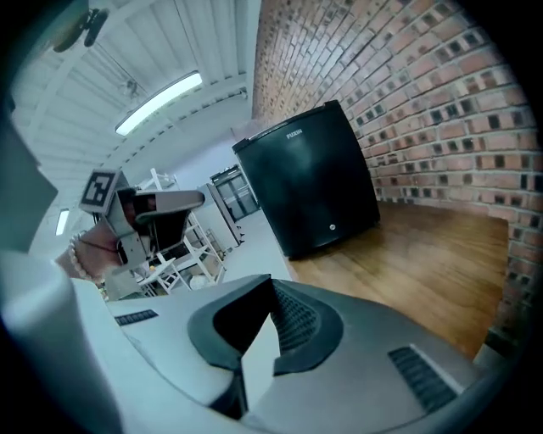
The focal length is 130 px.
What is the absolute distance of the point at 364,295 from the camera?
0.226 m

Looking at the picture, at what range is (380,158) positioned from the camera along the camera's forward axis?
1.759 ft

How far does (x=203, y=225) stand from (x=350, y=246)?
10.862ft

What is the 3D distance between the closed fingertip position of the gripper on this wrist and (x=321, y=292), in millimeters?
52

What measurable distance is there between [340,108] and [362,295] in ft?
1.862

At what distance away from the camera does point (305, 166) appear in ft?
1.310

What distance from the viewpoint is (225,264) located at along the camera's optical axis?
2.536 m

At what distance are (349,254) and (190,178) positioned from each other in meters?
5.601

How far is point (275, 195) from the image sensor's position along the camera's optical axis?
1.433 ft

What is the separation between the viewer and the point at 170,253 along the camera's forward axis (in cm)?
258.5

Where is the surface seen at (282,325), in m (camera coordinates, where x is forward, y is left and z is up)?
(0.086, -0.012, -0.095)

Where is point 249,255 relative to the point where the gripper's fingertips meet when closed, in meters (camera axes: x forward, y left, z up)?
(2.393, 0.397, -0.848)

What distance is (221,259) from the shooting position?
2784mm

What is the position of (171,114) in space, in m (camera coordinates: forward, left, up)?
(1.459, 1.556, 1.547)

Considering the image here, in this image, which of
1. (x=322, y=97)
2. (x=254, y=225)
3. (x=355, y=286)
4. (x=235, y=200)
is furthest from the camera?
(x=235, y=200)

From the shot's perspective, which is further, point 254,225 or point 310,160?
point 254,225

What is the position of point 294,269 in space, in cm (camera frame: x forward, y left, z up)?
(43.9, -9.5, -21.5)

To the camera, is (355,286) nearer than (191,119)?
Yes

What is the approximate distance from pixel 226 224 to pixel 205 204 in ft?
2.382

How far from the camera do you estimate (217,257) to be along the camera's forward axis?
2172 mm

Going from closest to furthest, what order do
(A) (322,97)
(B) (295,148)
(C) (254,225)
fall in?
1. (B) (295,148)
2. (A) (322,97)
3. (C) (254,225)

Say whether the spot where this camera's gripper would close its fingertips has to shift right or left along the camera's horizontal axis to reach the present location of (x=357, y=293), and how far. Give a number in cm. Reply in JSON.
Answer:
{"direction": "right", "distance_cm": 22.0}

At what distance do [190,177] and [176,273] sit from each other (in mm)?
4205

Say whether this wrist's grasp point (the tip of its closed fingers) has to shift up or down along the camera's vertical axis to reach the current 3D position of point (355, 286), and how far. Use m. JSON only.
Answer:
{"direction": "down", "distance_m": 0.138}

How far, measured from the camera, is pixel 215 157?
4.672 m

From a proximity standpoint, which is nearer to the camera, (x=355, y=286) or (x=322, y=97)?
(x=355, y=286)

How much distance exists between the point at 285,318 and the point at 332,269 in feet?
1.126
